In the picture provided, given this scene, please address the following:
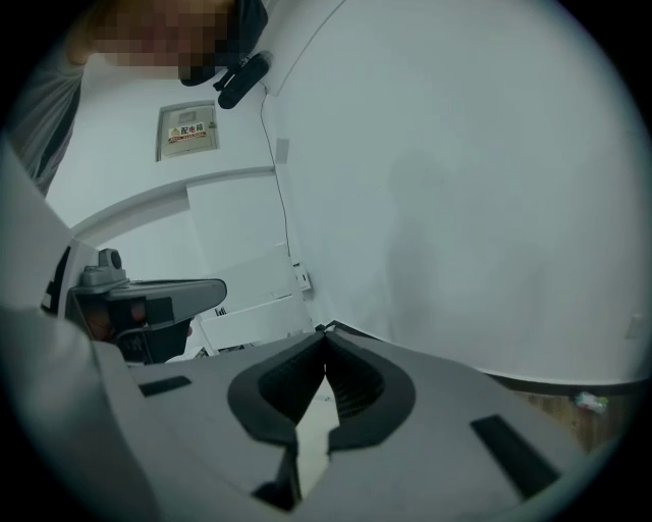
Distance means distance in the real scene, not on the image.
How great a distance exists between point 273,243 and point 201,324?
0.764 metres

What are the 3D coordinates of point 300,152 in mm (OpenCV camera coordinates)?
(-170, -697, 869)

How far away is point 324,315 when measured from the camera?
1.273 m

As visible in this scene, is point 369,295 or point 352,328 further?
point 352,328

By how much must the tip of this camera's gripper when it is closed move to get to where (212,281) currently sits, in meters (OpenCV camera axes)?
(-0.100, -0.033, 0.019)

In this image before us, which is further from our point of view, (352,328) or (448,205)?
(352,328)

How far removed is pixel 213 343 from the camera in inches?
14.37

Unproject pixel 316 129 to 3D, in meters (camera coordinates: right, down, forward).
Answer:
(-0.056, -0.726, 0.707)

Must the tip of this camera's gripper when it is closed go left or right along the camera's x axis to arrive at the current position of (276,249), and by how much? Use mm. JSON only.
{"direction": "left", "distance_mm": 114}

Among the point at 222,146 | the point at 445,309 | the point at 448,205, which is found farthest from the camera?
the point at 222,146

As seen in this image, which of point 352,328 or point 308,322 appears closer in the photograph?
point 308,322

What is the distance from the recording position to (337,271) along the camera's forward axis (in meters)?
0.979

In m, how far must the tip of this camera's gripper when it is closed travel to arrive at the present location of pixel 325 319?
1.250

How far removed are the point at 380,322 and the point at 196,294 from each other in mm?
908

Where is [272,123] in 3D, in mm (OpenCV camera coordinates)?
(-396, -1008, 883)

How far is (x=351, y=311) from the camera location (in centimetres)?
100.5

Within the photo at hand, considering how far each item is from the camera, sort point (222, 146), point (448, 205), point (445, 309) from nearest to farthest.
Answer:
point (448, 205), point (445, 309), point (222, 146)

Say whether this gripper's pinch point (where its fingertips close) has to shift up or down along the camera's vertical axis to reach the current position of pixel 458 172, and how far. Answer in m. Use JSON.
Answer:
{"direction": "up", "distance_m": 0.320}

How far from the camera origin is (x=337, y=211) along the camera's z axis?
81.2 cm

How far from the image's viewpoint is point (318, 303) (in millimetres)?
1259

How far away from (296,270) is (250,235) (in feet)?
1.319

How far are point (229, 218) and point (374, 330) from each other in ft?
3.852

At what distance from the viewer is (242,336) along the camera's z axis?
373 mm

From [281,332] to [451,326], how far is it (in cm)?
65.3

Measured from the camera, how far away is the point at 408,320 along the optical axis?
0.680 meters

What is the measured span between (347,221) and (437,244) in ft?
1.441

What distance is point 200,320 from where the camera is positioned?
0.367 m
